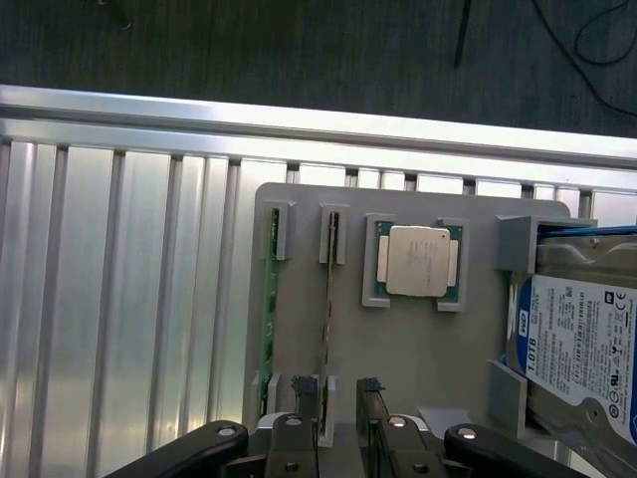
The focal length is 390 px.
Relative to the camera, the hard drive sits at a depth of 180 mm.
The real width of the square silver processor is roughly 38 mm.
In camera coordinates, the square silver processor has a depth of 243 mm.
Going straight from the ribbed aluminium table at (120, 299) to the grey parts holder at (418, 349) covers 203 mm.
